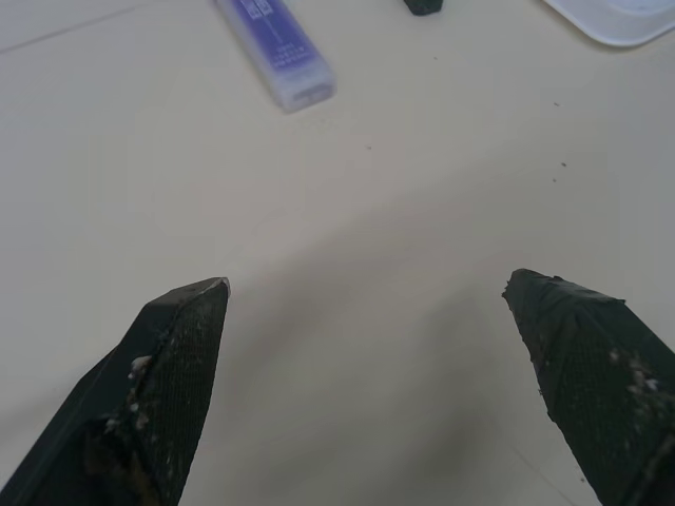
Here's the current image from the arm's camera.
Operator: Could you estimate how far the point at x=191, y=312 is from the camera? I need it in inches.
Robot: The estimated depth of the point at x=191, y=312 from the camera is 3.1 in.
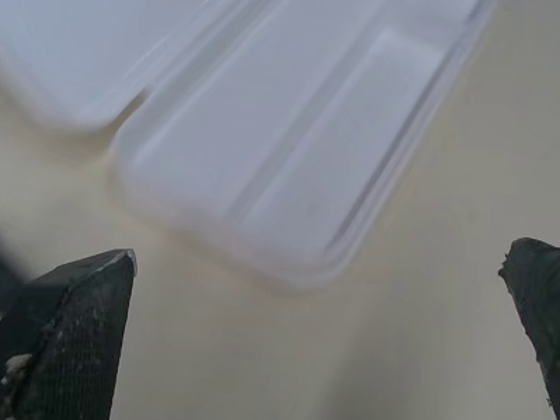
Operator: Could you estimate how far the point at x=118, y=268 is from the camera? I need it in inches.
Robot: The estimated depth of the point at x=118, y=268 from the camera is 3.8 in.
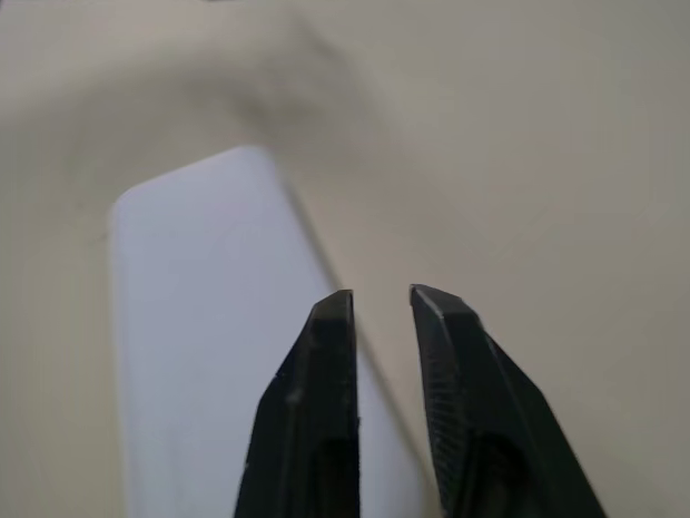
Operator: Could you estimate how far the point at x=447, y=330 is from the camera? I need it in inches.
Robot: The estimated depth of the point at x=447, y=330 from the camera is 2.9 in.
